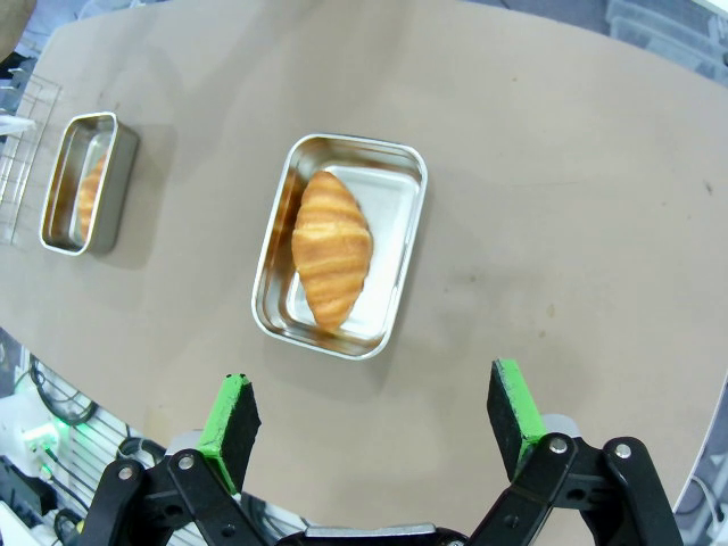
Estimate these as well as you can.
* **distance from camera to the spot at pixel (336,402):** 0.392m
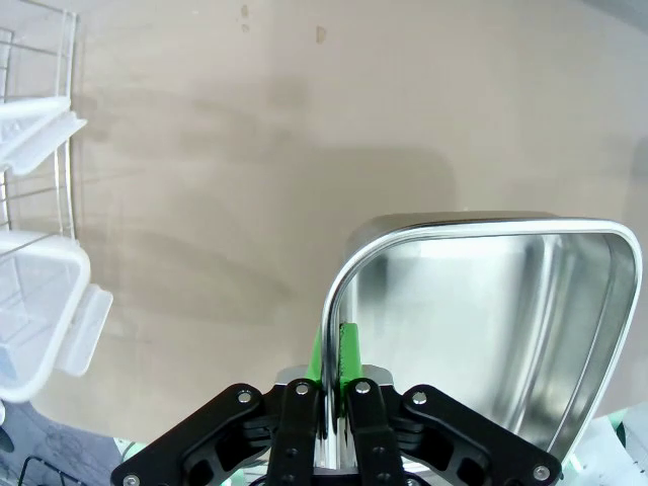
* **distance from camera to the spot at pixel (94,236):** 0.274m
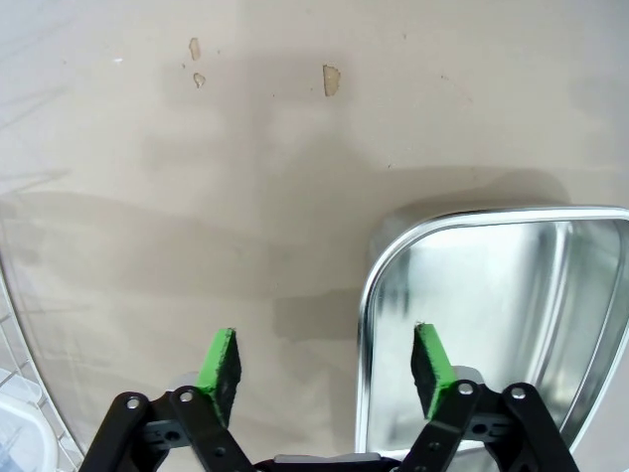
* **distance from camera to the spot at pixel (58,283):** 0.167m
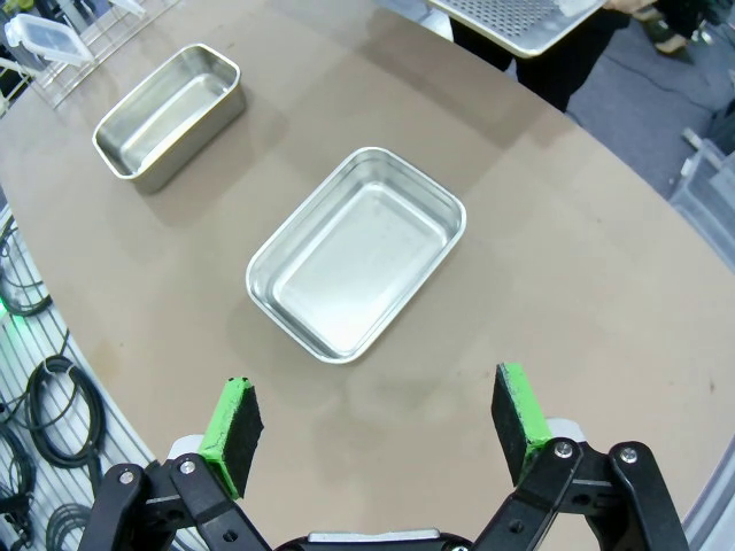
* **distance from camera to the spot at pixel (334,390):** 0.376m
